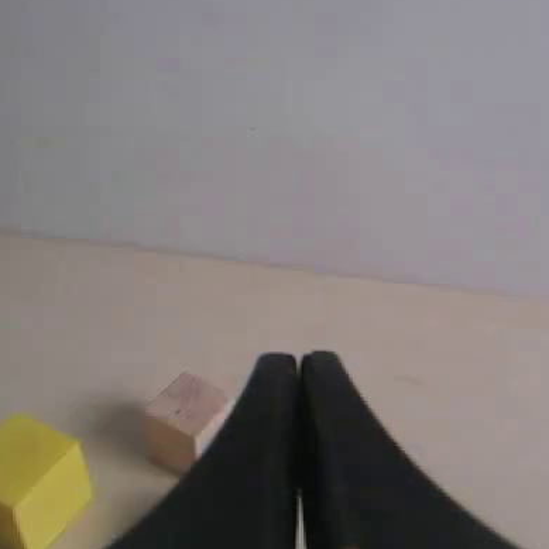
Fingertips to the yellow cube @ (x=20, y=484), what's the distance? 39.5 cm
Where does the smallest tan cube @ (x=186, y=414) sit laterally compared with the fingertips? 7.3 cm left
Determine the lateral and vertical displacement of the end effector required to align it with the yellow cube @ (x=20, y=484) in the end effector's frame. 17.0 cm left and 24.5 cm down
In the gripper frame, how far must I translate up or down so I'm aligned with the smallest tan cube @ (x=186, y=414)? 24.5 cm down
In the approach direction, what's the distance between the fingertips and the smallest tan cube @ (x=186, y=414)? 32.9 cm
